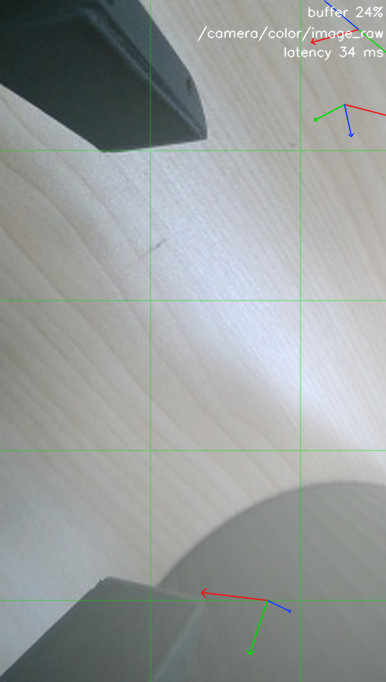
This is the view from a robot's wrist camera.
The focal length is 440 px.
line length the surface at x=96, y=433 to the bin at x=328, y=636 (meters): 0.101
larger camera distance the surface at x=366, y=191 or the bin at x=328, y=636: surface at x=366, y=191
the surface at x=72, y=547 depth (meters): 0.177
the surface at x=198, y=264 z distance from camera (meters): 0.174
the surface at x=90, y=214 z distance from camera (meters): 0.162
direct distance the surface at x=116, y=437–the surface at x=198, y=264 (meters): 0.075
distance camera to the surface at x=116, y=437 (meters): 0.175
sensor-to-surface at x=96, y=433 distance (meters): 0.173
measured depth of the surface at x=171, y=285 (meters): 0.173
